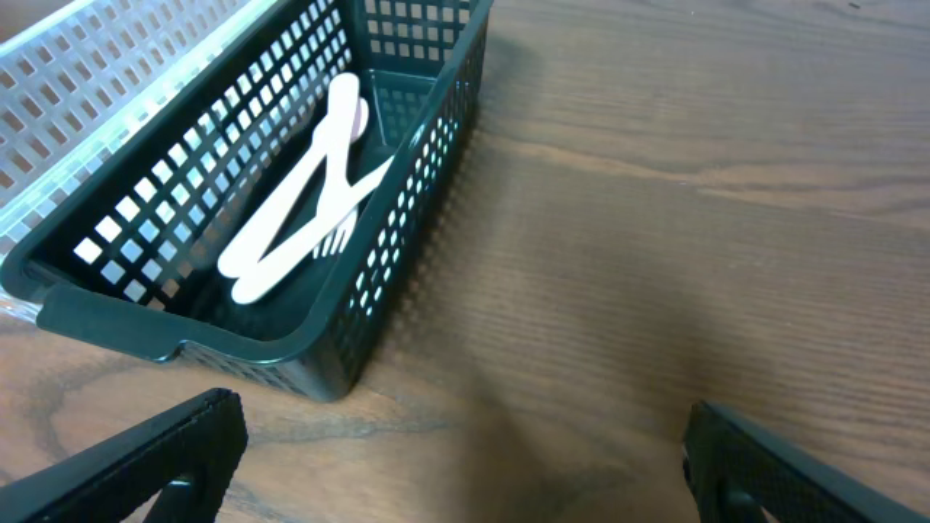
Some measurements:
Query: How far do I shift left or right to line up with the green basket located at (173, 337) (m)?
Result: left: 0.090
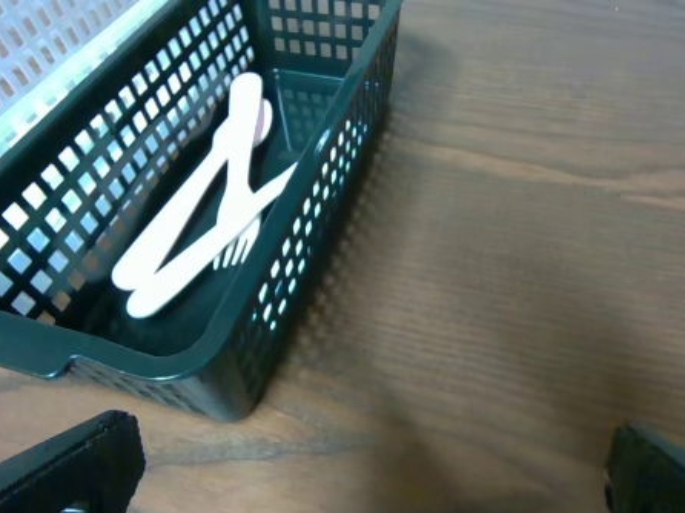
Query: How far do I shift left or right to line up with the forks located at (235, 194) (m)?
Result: left: 0.080
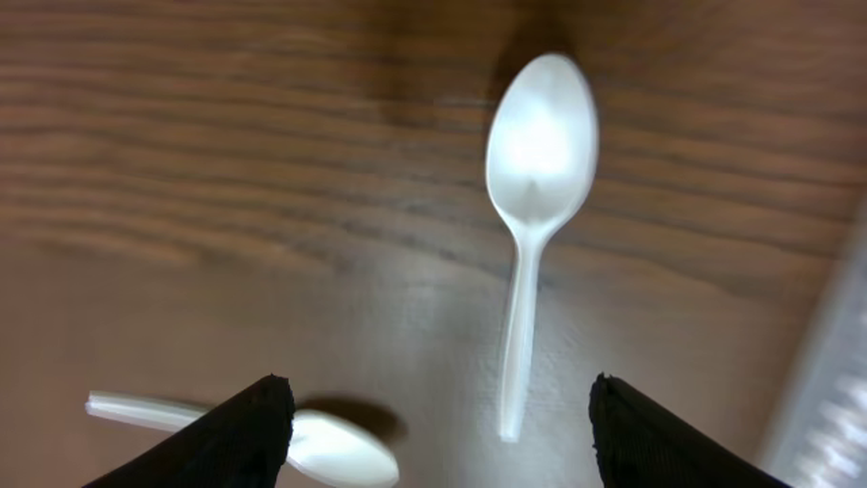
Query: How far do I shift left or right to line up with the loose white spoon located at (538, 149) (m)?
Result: right: 0.036
